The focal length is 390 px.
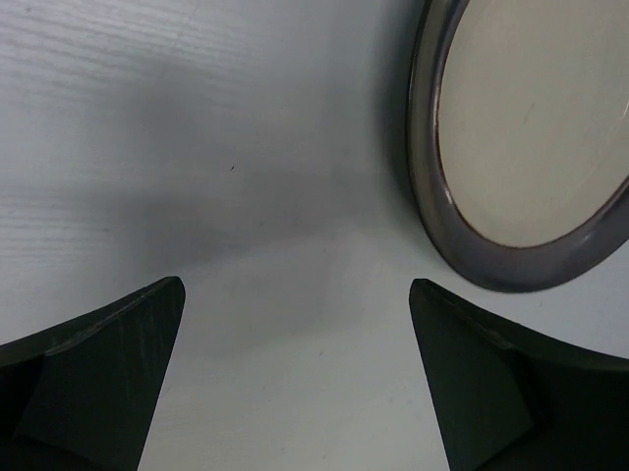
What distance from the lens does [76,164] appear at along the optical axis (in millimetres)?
153

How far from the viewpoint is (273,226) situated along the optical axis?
0.193 meters

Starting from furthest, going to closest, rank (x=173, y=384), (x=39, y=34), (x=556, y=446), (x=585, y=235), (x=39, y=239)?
1. (x=585, y=235)
2. (x=173, y=384)
3. (x=39, y=239)
4. (x=39, y=34)
5. (x=556, y=446)

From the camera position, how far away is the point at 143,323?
0.115 meters

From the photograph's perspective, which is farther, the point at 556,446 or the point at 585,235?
the point at 585,235

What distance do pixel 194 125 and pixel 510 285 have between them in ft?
0.648

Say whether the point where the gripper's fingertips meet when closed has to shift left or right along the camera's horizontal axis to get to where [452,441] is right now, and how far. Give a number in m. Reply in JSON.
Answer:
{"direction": "right", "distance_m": 0.046}

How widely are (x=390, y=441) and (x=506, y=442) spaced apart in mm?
236

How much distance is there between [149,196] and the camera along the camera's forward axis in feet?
0.548

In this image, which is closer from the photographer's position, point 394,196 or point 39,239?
point 39,239

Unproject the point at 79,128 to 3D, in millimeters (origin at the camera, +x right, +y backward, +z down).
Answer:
(-91, -149, -45)

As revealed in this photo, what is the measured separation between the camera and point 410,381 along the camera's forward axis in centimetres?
27.0

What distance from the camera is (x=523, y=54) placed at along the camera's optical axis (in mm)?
199

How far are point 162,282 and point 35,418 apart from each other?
0.225 ft

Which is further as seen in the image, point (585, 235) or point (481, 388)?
point (585, 235)

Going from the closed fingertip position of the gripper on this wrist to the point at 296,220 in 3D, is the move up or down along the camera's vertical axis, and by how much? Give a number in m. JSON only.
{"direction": "up", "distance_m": 0.028}

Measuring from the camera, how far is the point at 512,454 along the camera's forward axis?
7.7 centimetres

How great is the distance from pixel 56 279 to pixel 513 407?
0.177 metres

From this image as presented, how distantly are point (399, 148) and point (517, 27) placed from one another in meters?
0.083

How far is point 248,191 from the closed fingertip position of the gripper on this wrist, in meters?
0.057

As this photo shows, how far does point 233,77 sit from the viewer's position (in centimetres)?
16.2

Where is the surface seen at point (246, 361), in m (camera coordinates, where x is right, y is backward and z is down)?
(-0.036, -0.216, 0.067)

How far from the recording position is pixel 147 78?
15.1cm

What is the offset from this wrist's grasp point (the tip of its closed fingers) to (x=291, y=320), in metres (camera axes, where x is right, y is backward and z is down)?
(-0.005, -0.067, 0.027)

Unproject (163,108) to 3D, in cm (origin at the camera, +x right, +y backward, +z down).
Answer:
(-6.0, -15.7, -5.5)

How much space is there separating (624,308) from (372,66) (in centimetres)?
32.5

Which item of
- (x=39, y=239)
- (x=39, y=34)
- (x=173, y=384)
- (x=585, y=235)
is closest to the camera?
(x=39, y=34)
